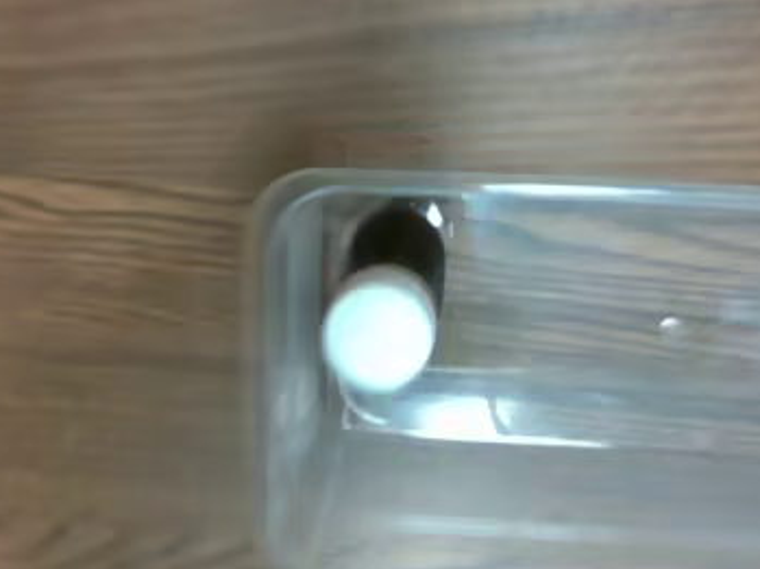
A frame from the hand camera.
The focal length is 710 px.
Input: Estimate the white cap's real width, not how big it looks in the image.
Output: 0.029m
